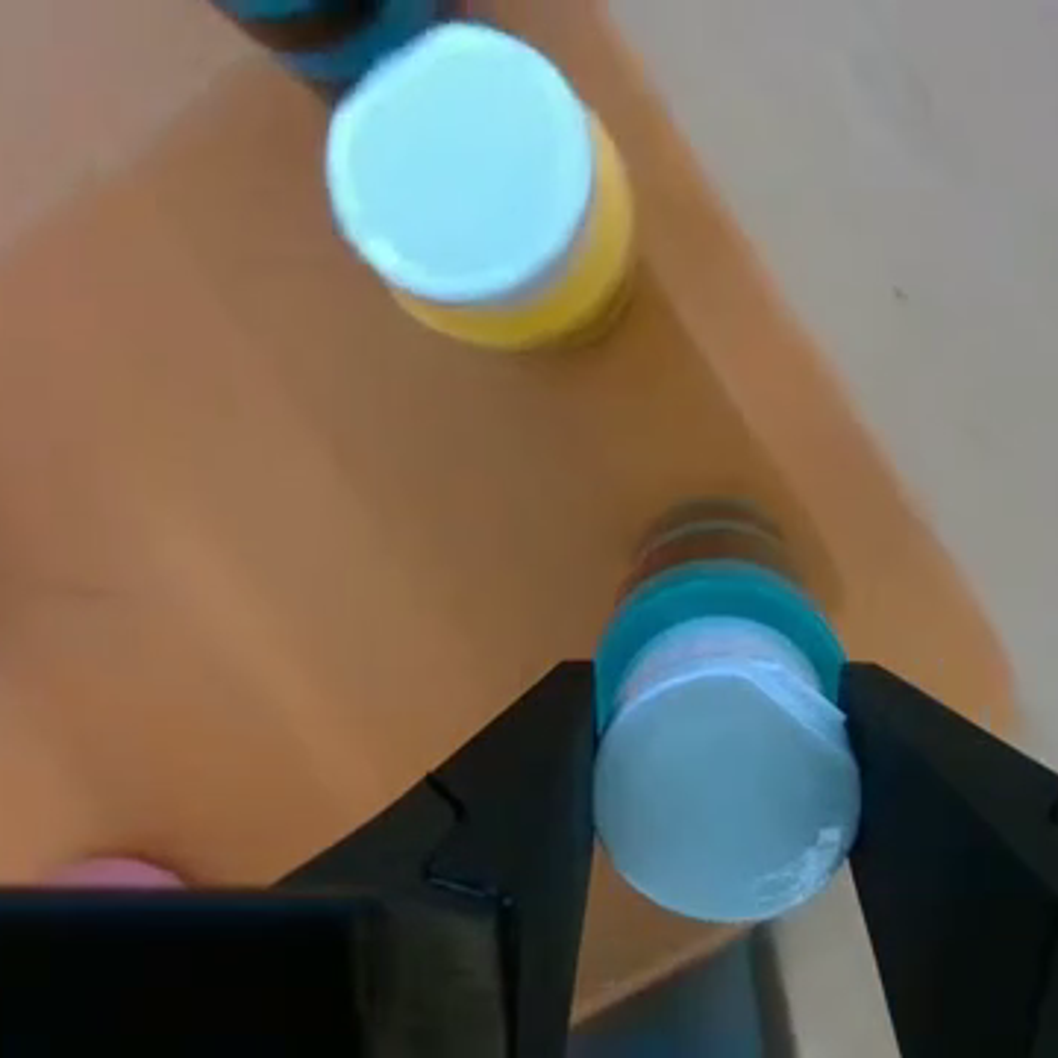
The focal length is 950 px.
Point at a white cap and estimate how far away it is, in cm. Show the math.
Location: (471, 183)
Endpoints: (370, 73), (559, 262)
Size in pixels = √((559 - 370)² + (262 - 73)²) = 267 px
Actual size ≈ 2.6 cm
Distance from the camera = focal length · actual size / size in pixels = 950 · 2.6 / 267 = 9.3 cm
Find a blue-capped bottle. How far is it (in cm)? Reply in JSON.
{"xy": [724, 762], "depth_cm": 9.2}
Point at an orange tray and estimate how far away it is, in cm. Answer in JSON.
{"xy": [119, 354], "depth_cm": 20.0}
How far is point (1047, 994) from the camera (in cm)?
6.0
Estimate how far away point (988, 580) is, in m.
0.200
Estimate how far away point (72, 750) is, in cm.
21.4
